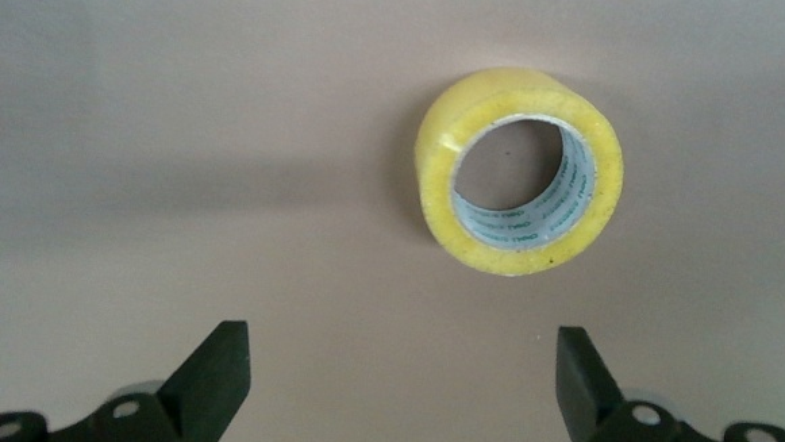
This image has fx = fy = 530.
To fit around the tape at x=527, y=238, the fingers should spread 11.7 cm.
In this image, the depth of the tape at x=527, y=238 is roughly 30.5 cm.
